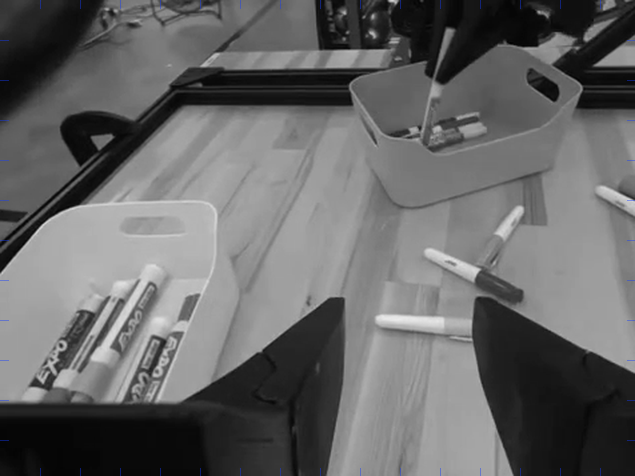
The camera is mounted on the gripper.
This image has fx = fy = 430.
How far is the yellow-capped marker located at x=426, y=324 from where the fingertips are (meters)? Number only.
0.210
